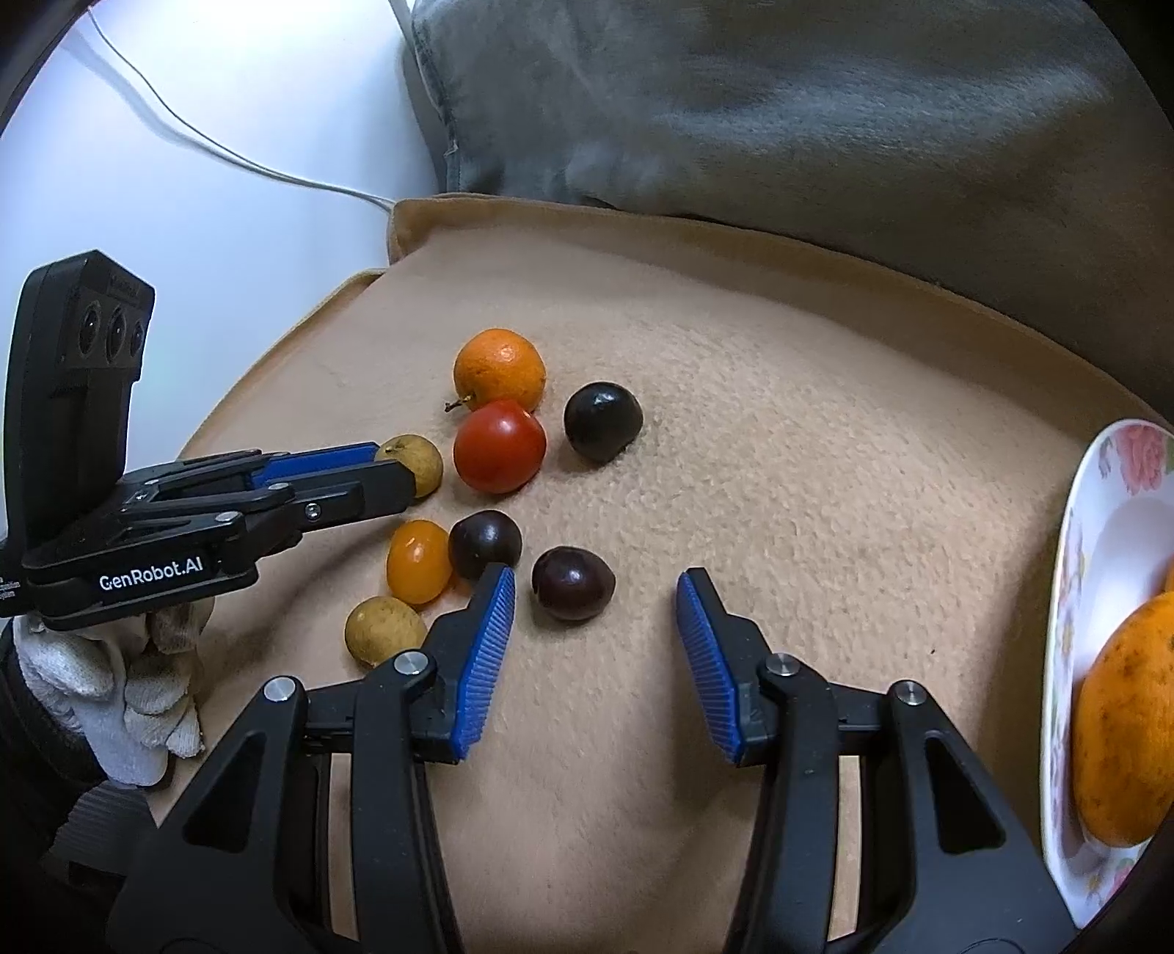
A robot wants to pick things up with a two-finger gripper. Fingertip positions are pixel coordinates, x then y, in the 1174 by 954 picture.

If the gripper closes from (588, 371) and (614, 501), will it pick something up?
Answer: Yes

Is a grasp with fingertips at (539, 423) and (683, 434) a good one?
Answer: No

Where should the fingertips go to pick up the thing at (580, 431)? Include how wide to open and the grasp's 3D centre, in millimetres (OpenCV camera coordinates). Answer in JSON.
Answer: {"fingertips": [[590, 495], [621, 373]], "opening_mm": 53, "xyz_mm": [6, -12, 155]}

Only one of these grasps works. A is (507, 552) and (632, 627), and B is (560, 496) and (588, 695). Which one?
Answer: B

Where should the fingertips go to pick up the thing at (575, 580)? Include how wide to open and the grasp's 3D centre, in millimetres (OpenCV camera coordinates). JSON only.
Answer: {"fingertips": [[522, 637], [630, 537]], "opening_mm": 43, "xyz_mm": [-4, 36, 127]}

